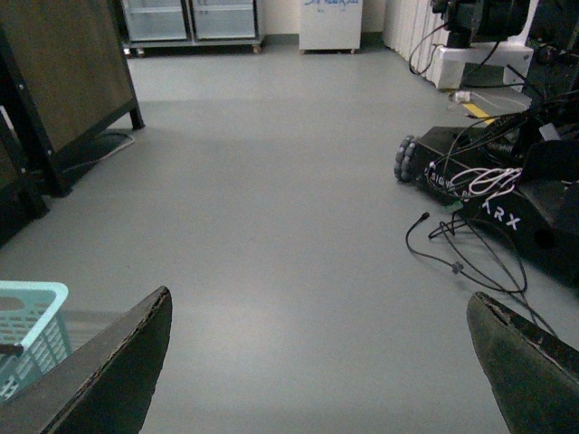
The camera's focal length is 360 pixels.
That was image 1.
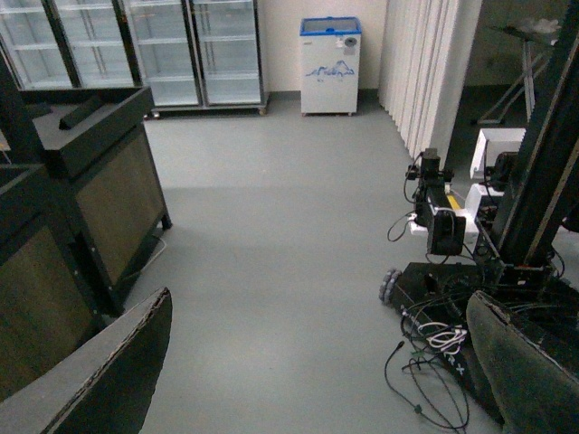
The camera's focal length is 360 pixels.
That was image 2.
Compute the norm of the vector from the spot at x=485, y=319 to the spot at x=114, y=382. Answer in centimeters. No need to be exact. 9 cm.
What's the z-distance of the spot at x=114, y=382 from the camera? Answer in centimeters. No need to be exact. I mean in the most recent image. 7 cm.
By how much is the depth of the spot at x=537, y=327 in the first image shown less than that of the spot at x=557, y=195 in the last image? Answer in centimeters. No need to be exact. 73 cm.
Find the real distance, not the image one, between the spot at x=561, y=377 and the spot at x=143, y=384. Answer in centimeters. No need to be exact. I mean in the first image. 9 cm.
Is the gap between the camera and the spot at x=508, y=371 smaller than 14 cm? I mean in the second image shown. Yes.
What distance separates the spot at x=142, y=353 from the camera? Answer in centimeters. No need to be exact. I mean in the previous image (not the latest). 8 cm.
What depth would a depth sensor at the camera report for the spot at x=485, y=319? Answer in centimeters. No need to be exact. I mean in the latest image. 9 cm.
